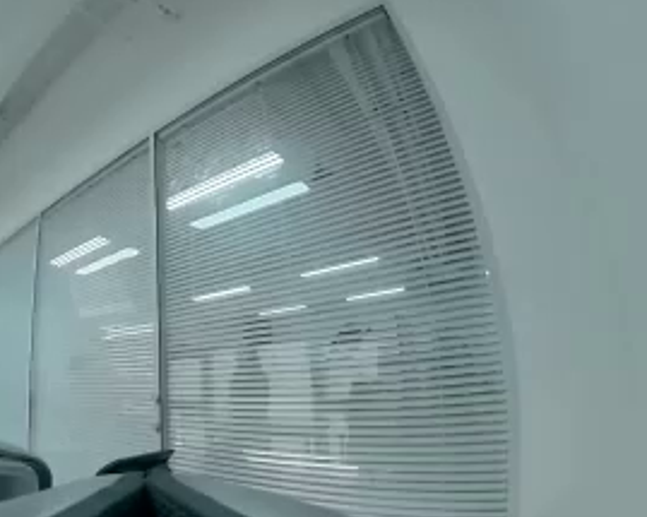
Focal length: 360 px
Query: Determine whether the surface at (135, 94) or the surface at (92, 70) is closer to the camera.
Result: The surface at (135, 94)
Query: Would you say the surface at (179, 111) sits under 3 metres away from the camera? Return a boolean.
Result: True
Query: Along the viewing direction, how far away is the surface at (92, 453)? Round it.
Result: 1.3 metres
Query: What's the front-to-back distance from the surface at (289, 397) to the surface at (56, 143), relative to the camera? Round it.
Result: 0.9 metres
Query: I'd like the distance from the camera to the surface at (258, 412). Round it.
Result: 1.1 metres
